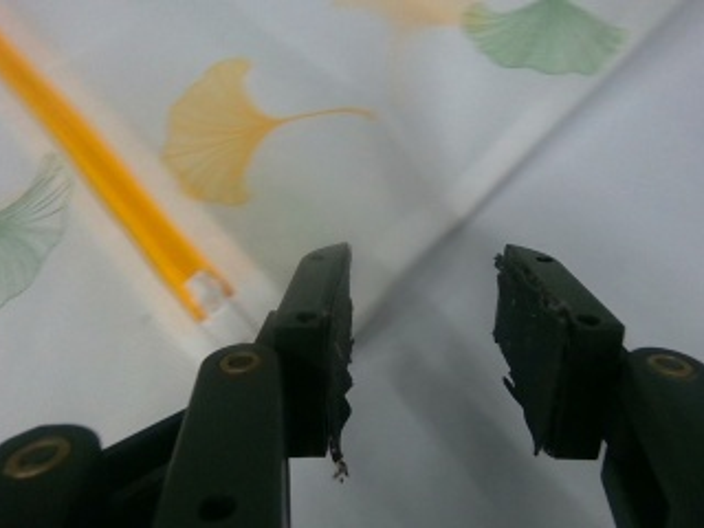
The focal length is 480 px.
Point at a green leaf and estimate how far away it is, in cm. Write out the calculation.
Location: (548, 38)
Edges: (469, 37), (623, 37)
Size in pixels = 623 - 469 = 154 px
Actual size ≈ 5.8 cm
Depth = focal length * actual size / size in pixels = 480 * 5.8 / 154 = 18.1 cm
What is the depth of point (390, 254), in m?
0.151
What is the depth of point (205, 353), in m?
0.141
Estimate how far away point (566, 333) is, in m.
0.074
